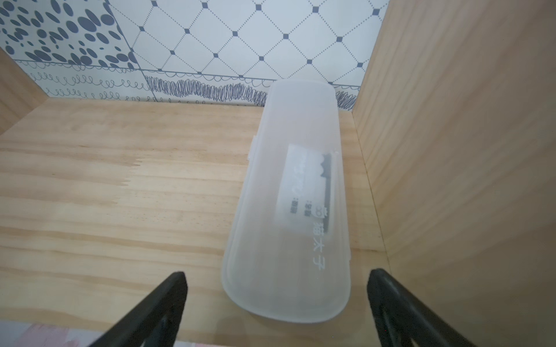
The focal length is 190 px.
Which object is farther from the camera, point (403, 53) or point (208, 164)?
point (208, 164)

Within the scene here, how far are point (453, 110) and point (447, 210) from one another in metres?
0.041

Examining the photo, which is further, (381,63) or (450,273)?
(381,63)

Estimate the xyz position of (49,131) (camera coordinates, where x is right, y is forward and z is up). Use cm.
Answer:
(-23.8, 20.4, 3.7)

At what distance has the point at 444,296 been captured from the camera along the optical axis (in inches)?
3.31

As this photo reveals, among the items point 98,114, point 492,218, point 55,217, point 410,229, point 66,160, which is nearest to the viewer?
point 492,218

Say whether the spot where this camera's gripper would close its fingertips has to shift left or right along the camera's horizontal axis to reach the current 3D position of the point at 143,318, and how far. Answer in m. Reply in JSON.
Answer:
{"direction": "left", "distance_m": 0.048}

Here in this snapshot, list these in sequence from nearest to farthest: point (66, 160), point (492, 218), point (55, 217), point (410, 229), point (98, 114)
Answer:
point (492, 218) < point (410, 229) < point (55, 217) < point (66, 160) < point (98, 114)

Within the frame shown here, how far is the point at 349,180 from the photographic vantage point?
167mm

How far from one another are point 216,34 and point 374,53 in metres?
0.207

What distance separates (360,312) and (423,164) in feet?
0.275

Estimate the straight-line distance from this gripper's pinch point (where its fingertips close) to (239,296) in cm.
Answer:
3.5

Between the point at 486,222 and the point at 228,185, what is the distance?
149 millimetres

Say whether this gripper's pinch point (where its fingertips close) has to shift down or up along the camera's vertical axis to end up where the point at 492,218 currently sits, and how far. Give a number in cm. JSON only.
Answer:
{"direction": "up", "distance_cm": 3.5}

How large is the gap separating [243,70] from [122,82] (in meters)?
0.230

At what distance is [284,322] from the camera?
109 mm

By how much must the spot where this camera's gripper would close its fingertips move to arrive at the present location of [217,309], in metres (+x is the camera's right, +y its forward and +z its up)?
(-0.034, 0.019, -0.026)

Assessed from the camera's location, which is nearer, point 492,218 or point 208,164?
point 492,218

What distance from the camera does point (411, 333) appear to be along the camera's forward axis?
0.062 metres

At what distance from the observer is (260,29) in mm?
253

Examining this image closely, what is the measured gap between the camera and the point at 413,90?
0.370 feet

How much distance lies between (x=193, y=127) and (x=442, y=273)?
0.218 m

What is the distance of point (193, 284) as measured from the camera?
0.399ft

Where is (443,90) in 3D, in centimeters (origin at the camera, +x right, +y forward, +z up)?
(7.8, 9.0, 3.4)

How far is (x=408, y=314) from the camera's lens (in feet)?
0.215

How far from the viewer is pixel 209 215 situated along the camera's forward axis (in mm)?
149

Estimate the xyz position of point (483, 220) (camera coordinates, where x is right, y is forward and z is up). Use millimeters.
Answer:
(74, 69, -17)
